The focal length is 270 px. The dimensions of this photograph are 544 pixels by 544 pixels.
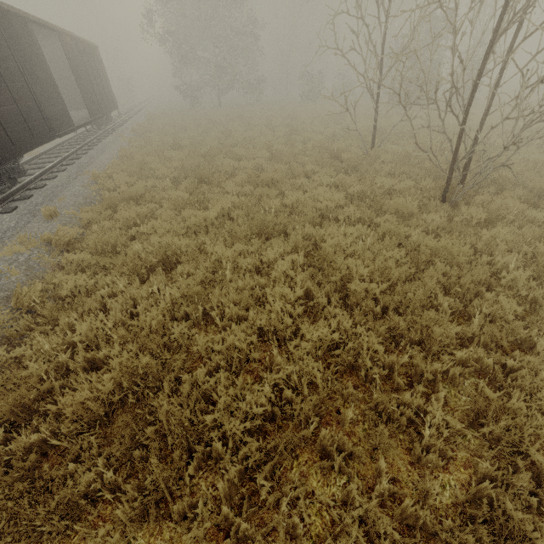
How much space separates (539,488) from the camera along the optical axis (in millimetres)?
2533

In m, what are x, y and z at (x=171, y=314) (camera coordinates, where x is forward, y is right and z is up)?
(4.54, -1.68, -0.72)

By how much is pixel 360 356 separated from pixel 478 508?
1558 millimetres

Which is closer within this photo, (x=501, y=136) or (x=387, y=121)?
(x=501, y=136)

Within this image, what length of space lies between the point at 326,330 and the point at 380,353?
652 mm

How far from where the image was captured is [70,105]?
19281 mm

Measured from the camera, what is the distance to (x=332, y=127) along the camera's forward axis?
15.2 metres

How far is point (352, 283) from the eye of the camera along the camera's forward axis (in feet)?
13.5

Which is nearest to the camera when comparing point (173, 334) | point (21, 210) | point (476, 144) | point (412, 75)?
point (173, 334)

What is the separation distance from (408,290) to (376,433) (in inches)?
82.4

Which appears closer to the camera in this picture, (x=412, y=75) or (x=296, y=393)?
(x=296, y=393)

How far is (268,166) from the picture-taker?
1023cm

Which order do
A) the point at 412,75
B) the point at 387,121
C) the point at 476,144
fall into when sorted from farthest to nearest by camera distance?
1. the point at 412,75
2. the point at 387,121
3. the point at 476,144

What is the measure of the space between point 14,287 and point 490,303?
7902mm

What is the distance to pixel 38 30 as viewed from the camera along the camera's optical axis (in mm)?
13406

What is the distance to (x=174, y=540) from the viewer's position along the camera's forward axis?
235cm

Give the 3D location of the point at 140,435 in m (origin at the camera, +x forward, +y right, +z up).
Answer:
(2.88, -1.39, -1.73)

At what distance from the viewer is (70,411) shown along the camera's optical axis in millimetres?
2875

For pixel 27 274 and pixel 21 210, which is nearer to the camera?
pixel 27 274

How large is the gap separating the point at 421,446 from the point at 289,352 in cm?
171

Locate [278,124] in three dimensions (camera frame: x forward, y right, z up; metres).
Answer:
(17.69, 0.41, 9.59)

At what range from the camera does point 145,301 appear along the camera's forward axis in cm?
454

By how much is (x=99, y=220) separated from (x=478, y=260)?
29.0 ft
